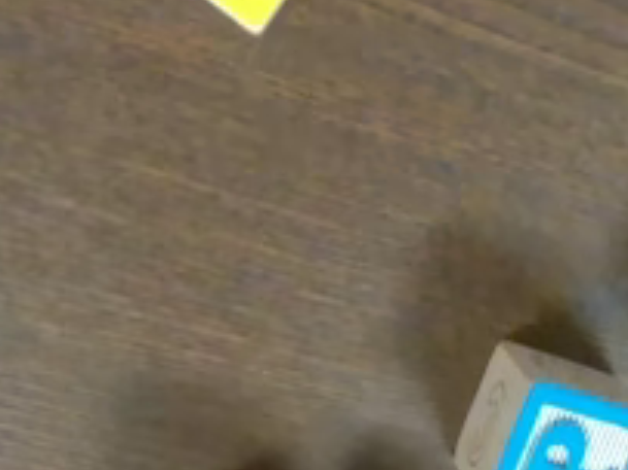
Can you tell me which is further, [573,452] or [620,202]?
[620,202]

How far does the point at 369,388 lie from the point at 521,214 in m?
0.05

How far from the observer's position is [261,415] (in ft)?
0.73

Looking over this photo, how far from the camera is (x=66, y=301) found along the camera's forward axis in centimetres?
21.6

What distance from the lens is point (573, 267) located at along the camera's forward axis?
21.9 centimetres

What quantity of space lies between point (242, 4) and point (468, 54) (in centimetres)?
5.6

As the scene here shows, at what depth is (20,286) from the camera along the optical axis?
0.21 m

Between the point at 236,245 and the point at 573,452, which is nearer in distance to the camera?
the point at 573,452

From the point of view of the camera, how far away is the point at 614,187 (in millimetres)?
217

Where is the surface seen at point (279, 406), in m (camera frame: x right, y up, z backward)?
(-0.007, -0.038, -0.222)

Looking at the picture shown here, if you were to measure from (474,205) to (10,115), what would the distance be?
3.84 inches

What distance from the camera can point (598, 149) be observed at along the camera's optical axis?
216 mm

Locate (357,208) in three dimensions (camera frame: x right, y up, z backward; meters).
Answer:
(0.009, 0.005, -0.215)

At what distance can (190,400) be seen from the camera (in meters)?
0.22

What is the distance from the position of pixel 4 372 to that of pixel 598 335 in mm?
131

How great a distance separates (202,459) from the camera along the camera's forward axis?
0.22 metres

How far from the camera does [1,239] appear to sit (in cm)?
21.3

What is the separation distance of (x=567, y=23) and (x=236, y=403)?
10.7 cm

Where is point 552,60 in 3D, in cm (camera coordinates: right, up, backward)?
(5.0, 3.6, -21.2)

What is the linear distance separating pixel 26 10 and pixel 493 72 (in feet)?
0.31
